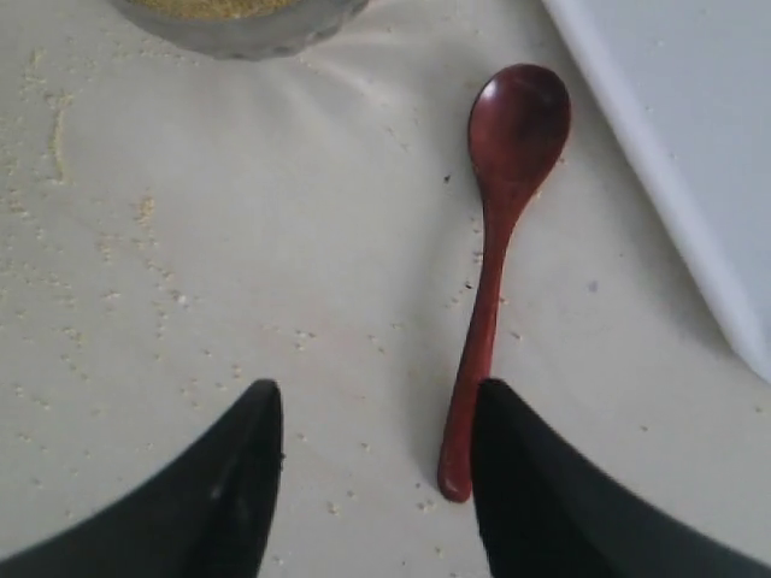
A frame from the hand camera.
Where do I need to move, side to side and up and down, to be pointing at the spoon?
=> 6.0 cm right; 4.5 cm up
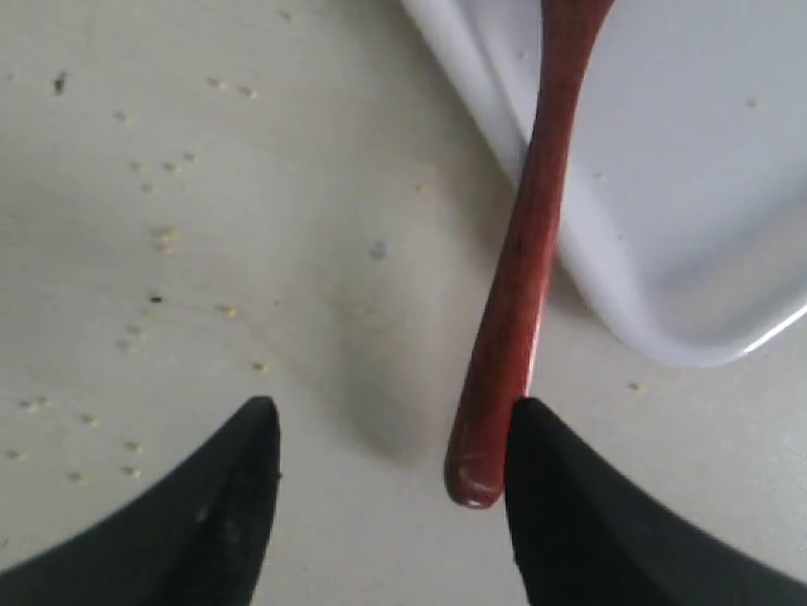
Where do I need to move, side to side and up and down, to be pointing at the wooden spoon?
=> 2.2 cm right; 0.8 cm up
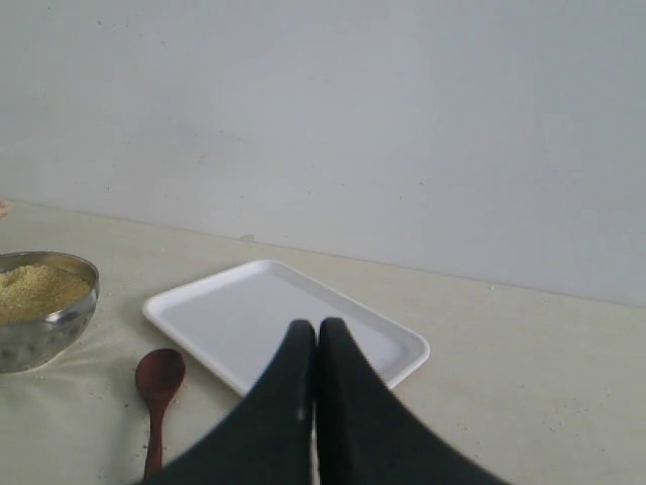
Where do I need to move, side to side and up and down, to be pointing at the spoon?
=> 13.5 cm left; 20.0 cm down
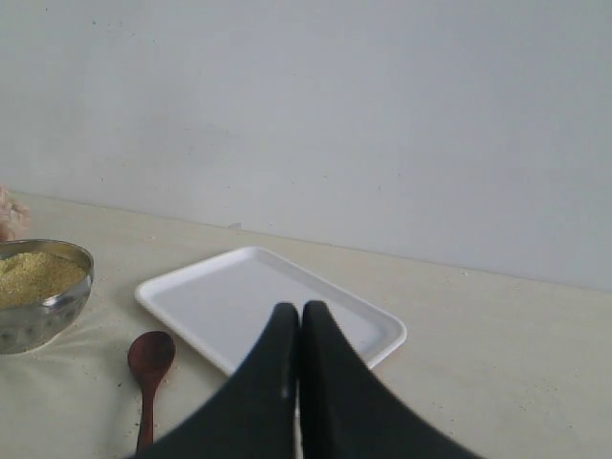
Where do I need to move, side to side and up and down, to be pointing at the spoon?
=> 13.5 cm left; 20.1 cm down
